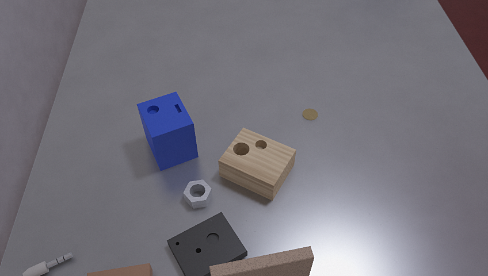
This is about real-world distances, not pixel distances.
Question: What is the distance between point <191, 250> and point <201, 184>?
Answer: 9.1 cm

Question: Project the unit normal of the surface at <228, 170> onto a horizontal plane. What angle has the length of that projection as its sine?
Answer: 90°

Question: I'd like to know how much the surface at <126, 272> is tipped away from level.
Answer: 0°

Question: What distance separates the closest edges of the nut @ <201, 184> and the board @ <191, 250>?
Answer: 2.3 cm

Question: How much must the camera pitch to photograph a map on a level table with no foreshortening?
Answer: 40°

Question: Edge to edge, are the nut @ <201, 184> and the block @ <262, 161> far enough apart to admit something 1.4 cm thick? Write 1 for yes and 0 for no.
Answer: 1

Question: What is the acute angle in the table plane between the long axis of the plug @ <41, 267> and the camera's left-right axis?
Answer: 29°

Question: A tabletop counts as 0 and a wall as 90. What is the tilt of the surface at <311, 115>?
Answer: 0°

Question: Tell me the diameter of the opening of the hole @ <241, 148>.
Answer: 2.2 cm

